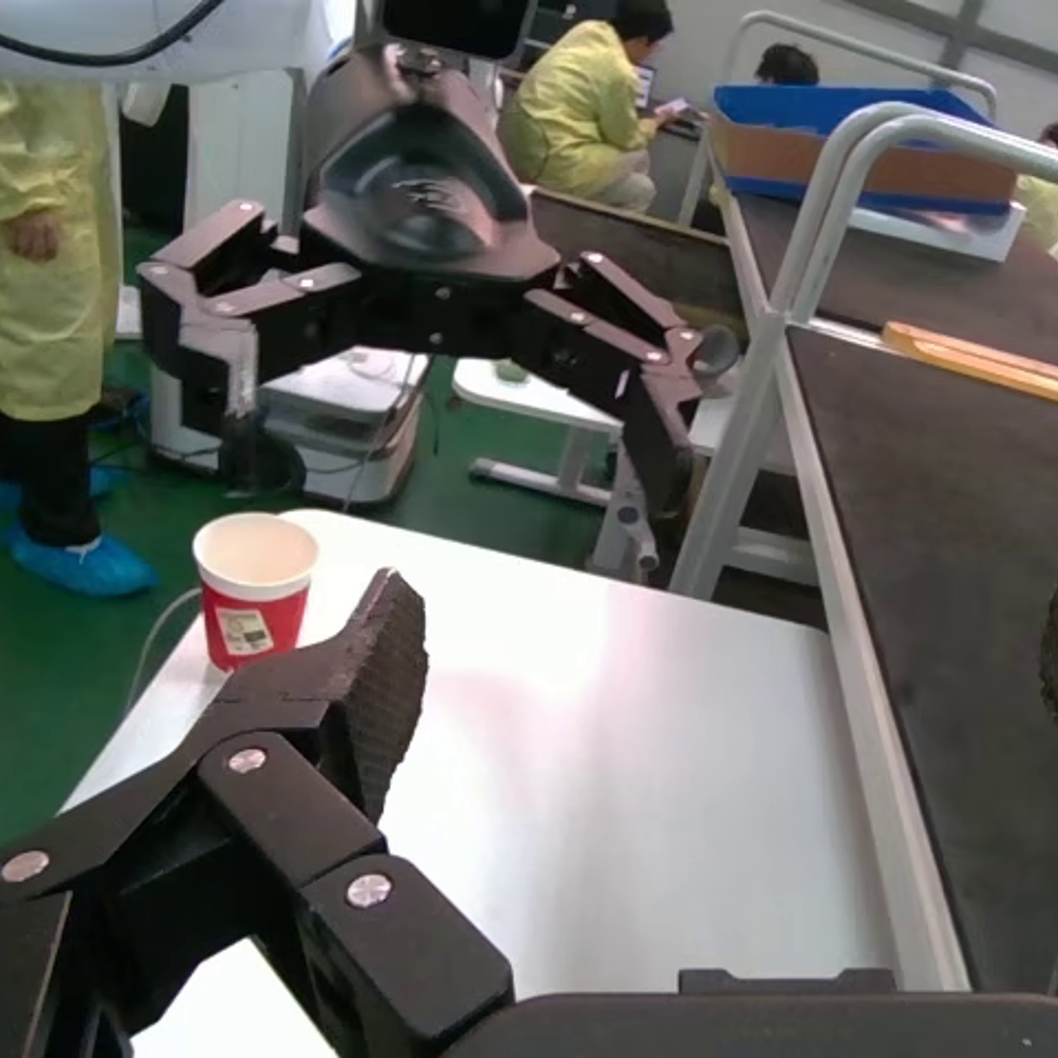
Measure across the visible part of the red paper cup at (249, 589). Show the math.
Actual size ≈ 6.8 cm
Edges: (204, 597), (309, 580)
Size in the image = √((309 - 204)² + (597 - 580)²) = 106 px
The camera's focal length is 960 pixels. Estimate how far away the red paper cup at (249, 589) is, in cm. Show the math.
Distance = focal length · actual size / size in the image = 960 · 6.8 / 106 = 61.6 cm
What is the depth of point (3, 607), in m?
1.653
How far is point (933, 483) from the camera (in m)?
0.708
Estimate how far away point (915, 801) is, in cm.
43.2
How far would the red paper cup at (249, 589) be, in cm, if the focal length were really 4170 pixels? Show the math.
Distance = focal length · actual size / size in the image = 4170 · 6.8 / 106 = 267.5 cm
